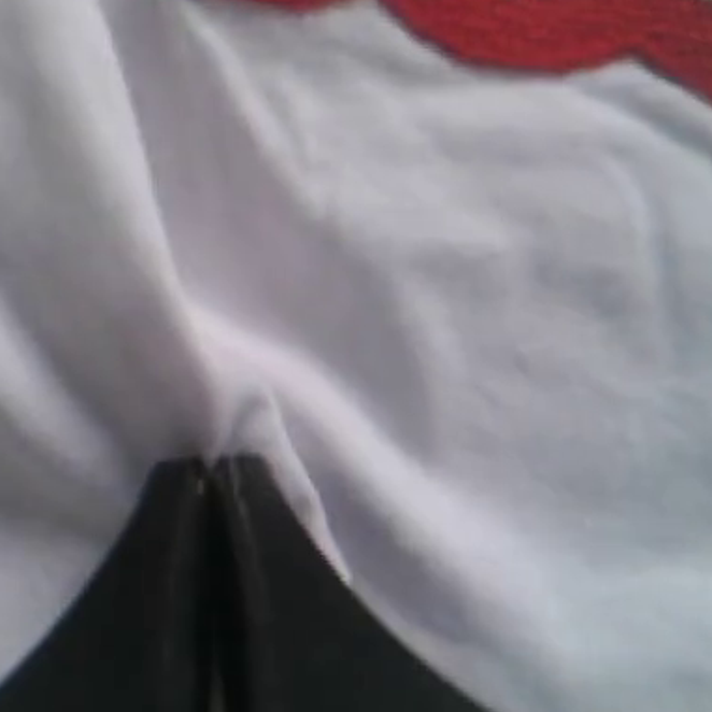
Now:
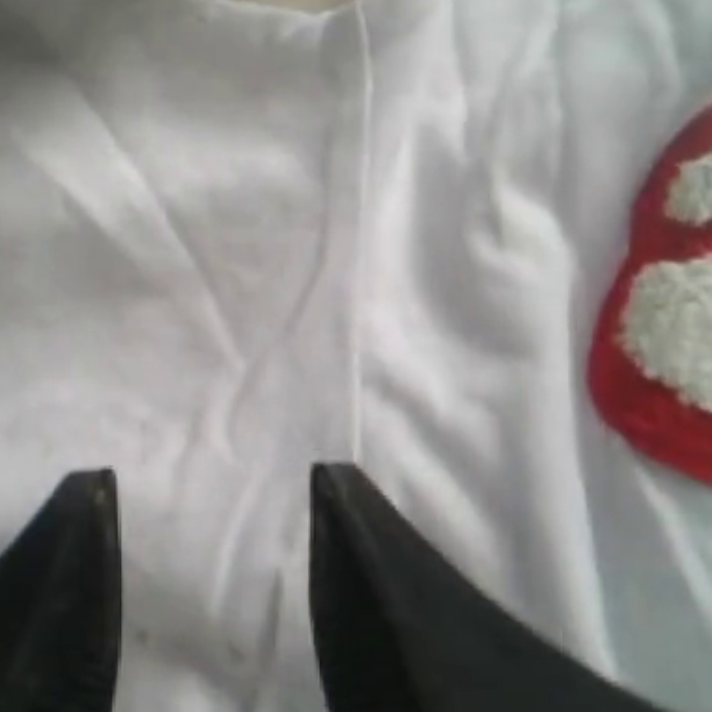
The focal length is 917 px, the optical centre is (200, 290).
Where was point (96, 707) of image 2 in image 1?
on the gripper
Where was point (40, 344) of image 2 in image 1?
out of view
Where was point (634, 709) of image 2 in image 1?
on the gripper
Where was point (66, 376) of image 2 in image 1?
out of view
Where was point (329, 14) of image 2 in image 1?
out of view
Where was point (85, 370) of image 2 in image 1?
out of view
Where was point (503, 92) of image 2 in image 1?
out of view
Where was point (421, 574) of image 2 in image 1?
on the gripper
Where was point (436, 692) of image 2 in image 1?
on the gripper
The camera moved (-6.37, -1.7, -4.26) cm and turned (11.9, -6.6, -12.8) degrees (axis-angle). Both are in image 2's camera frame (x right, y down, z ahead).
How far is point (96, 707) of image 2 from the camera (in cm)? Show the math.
Match in image 1: it moves with the camera, so can't triangulate
Depth by eye ≈ 10.0 cm
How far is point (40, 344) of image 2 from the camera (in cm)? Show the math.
Match in image 1: out of view, so can't triangulate
Depth by eye ≈ 19.8 cm
